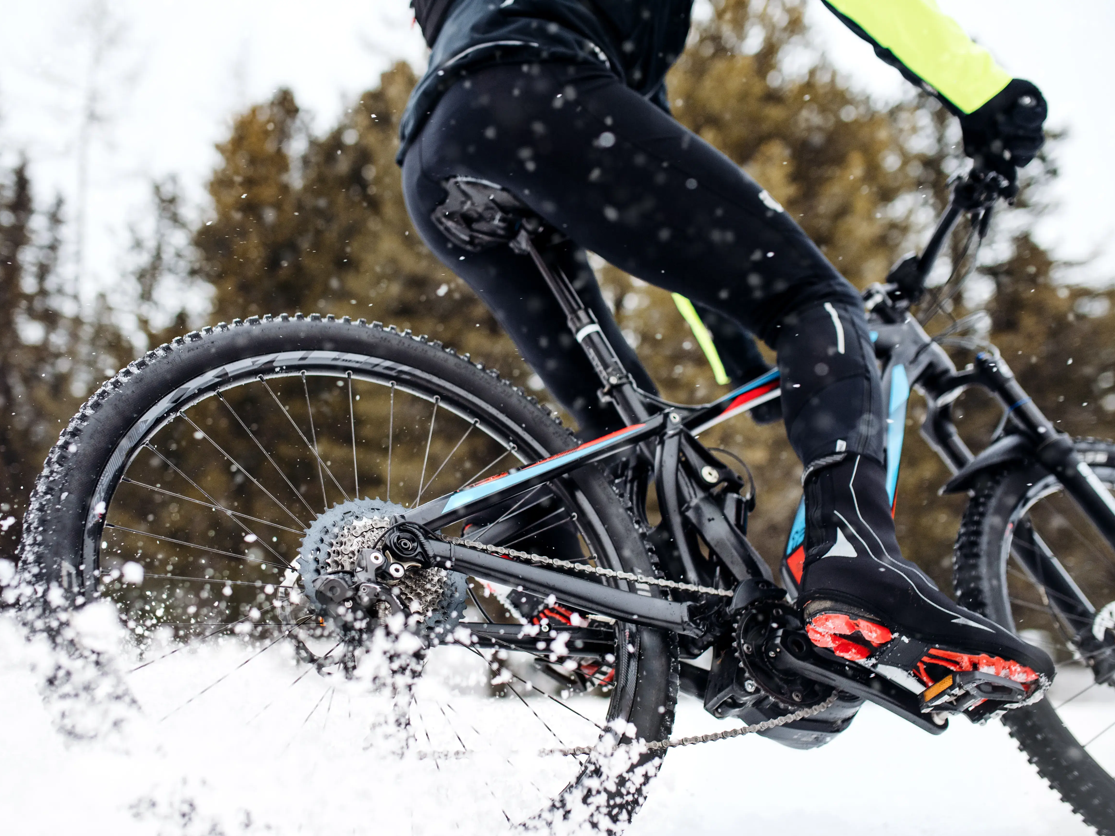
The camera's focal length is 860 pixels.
A gripper closing on the cycling shoe at [899, 603] needs an opening of about 0.109 m.
The true length of the cycling shoe at [899, 603], not its pixel size, is 0.282 m.
